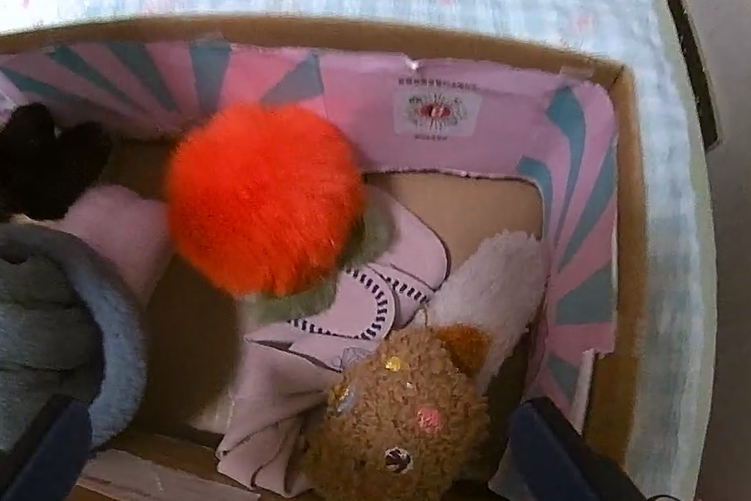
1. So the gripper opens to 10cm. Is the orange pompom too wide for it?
No.
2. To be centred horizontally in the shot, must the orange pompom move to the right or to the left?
Right.
